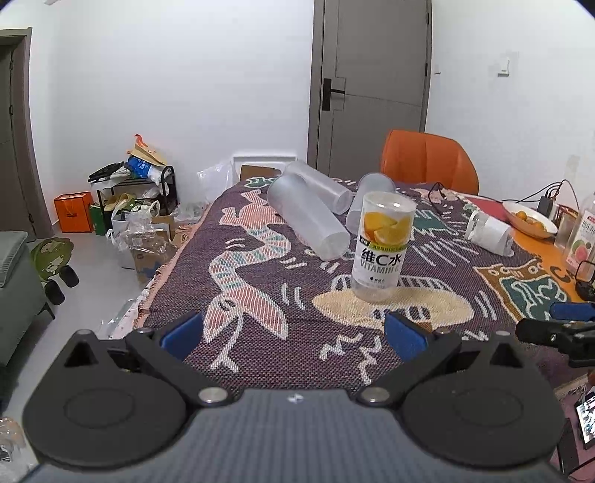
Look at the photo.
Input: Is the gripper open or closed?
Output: It is open.
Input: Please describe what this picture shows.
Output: A gripper faces a table covered with a patterned cloth and holding several cups, in a white-walled room with a chair, doors and assorted household items.
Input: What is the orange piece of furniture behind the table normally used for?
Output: It is normally used for sitting.
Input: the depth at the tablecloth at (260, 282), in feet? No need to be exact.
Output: roughly 1 ft
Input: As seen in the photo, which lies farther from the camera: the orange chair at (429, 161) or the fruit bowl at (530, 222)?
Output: the orange chair
